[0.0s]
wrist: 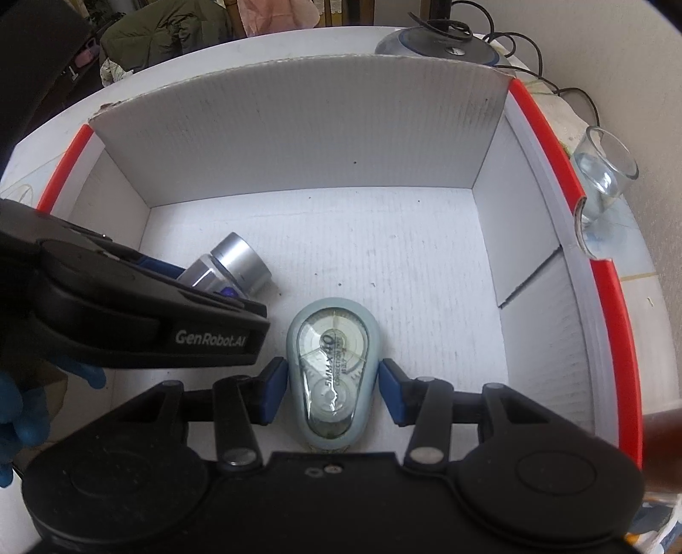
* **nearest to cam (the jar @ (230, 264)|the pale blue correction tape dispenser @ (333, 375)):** pale blue correction tape dispenser
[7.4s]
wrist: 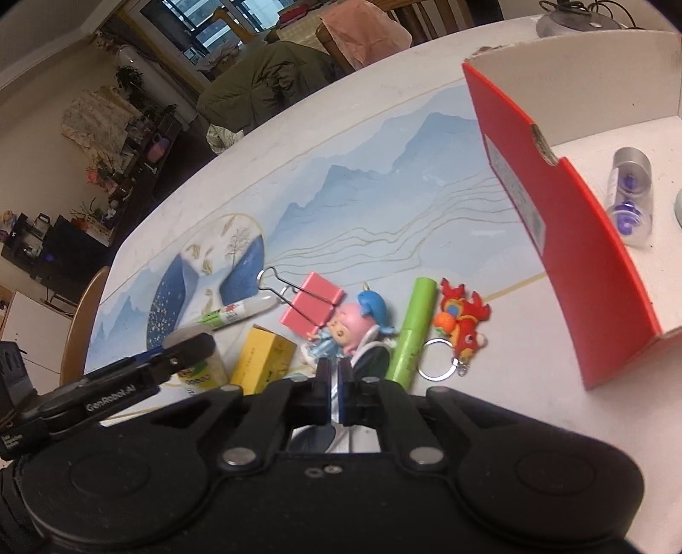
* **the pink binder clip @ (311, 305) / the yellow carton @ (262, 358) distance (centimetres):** 5.9
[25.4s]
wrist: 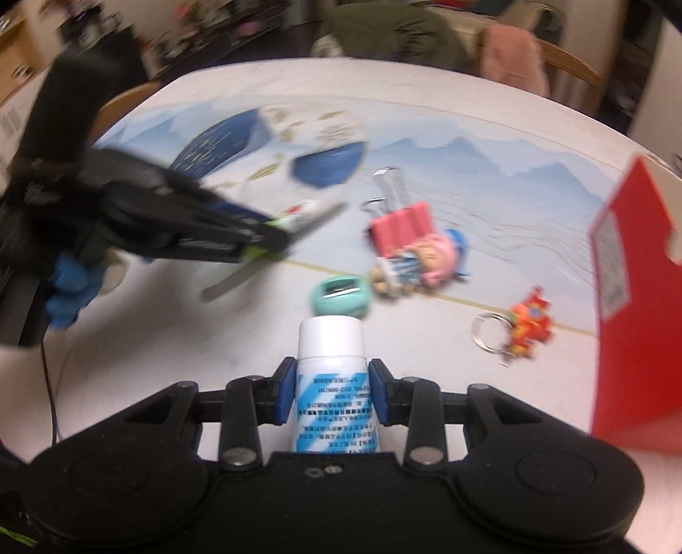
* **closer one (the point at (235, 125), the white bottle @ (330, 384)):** white bottle @ (330, 384)
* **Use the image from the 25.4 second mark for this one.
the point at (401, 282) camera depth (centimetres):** 21.1
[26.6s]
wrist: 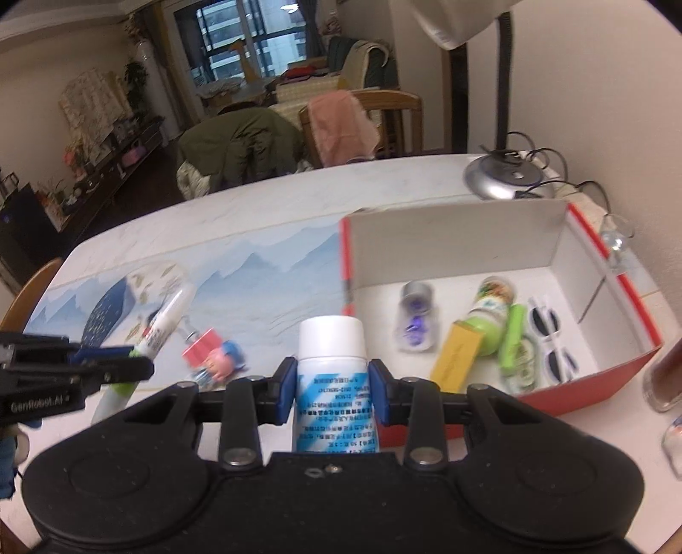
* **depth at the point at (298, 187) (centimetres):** 61.2
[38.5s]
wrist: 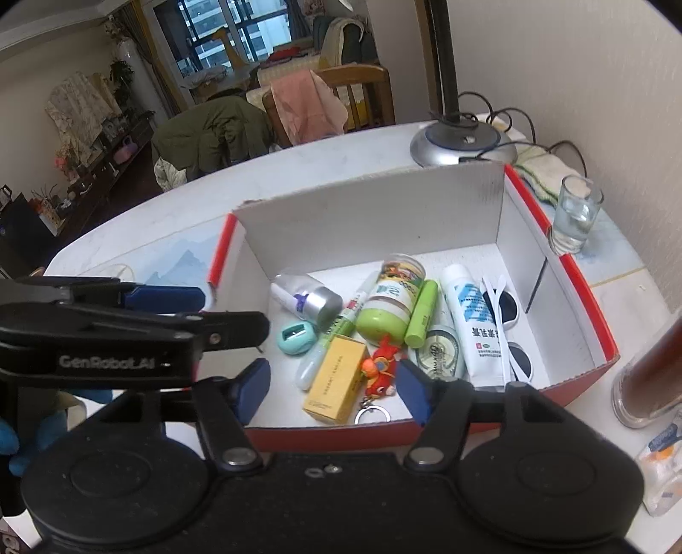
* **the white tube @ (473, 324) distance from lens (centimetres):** 24.6
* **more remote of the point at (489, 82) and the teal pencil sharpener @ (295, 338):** point at (489, 82)
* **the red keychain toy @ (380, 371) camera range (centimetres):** 25.5
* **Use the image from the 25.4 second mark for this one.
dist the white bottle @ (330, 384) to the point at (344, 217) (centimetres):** 18.1
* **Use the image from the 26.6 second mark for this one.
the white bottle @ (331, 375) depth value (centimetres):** 12.2
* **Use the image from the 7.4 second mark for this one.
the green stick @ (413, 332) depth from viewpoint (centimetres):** 21.1
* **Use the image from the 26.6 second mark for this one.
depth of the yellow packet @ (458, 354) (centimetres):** 26.5
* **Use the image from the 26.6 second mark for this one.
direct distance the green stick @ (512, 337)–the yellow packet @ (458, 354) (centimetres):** 6.9
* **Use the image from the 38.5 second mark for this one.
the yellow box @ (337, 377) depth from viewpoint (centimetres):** 25.1
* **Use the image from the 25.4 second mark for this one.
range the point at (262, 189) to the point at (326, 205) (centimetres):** 7.9
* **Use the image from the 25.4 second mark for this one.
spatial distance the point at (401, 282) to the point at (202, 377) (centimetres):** 15.4
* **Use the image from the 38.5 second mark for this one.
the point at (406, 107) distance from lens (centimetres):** 188.2
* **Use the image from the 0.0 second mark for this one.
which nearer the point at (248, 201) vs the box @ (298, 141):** box @ (298, 141)
